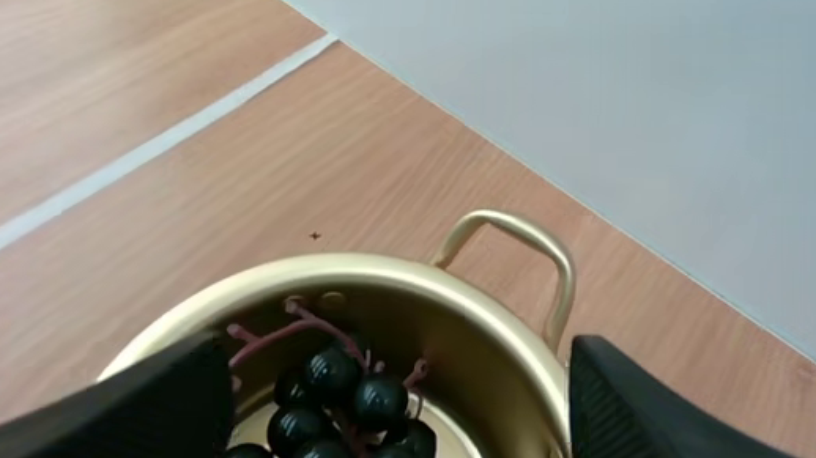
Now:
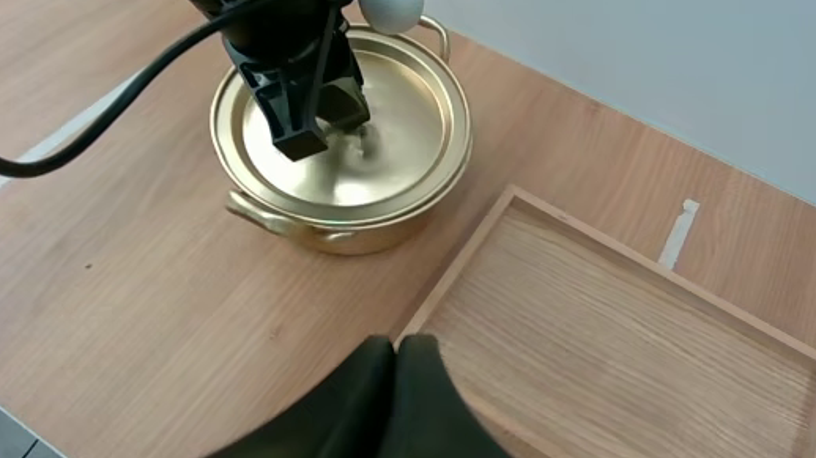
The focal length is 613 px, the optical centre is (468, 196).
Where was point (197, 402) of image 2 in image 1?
out of view
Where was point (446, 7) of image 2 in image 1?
[556, 154]
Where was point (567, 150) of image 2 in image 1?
out of view
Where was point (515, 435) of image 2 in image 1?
out of view
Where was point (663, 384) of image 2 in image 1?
out of view
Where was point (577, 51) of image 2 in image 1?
[796, 282]
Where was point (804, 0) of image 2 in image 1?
out of view
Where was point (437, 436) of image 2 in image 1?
on the gripper
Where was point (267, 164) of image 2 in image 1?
out of view
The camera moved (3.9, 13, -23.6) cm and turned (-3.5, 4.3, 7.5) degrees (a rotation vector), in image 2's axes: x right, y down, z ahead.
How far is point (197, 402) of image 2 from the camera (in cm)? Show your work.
Same point in image 1: out of view, so can't triangulate
Estimated depth ≈ 36.7 cm
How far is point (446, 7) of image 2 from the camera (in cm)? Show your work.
Same point in image 1: (556, 154)
Lens distortion: small
With the camera's turn undone = (556, 154) rotated by (3.5, -4.3, -7.5) degrees = (501, 109)
Disparity in y = 109 - 7 = 102 px
Pixels from centre = 109 - 196 = -87 px
Depth = (focal length × move down - pixels from centre × move ahead) / disparity = (613 × 13 - (-87) × (-23.6)) / 102 = (7969 - 2053.2) / 102 = 5915.8 / 102 = 58.0 cm
